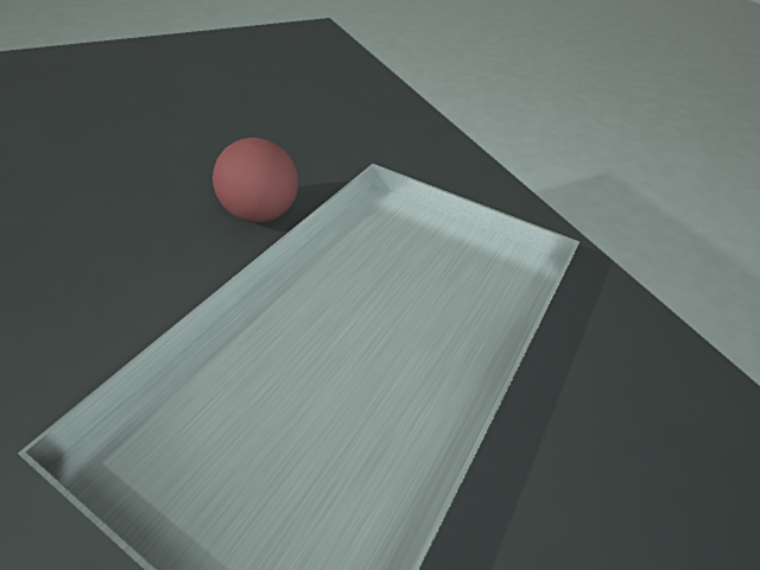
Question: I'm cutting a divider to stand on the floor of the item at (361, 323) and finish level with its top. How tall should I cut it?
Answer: 2 cm

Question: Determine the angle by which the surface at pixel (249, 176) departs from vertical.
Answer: 39 deg

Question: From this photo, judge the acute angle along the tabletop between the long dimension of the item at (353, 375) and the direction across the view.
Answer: 58 deg

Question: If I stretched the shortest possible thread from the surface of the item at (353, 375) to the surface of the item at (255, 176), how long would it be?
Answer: 2 cm

